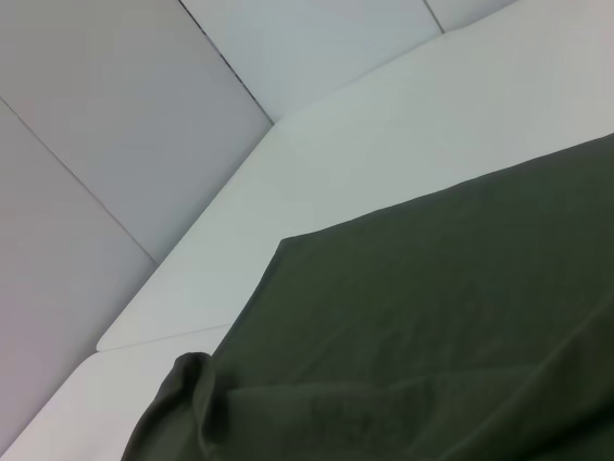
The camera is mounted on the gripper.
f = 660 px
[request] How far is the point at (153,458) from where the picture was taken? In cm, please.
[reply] 56 cm
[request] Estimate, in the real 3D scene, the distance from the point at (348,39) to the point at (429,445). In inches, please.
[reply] 33 in
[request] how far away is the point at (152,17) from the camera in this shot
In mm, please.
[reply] 1119 mm
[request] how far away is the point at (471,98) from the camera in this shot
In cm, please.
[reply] 75 cm
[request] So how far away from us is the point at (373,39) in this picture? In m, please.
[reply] 1.06 m
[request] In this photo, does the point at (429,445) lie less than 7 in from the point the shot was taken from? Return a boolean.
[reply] false
